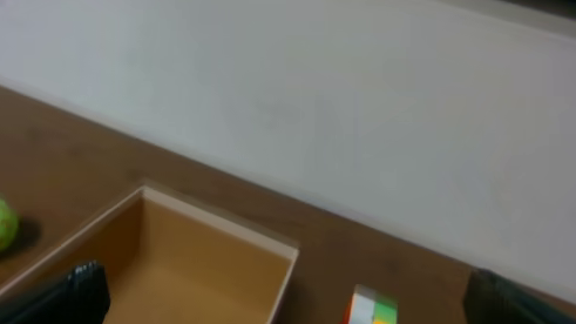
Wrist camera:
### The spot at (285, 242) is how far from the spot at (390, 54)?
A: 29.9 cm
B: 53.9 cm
A

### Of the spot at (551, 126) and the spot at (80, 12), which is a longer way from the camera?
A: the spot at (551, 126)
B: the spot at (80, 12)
B

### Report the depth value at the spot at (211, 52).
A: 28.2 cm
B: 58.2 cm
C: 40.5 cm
B

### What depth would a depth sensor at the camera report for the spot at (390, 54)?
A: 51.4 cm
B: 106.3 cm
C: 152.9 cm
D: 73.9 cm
A

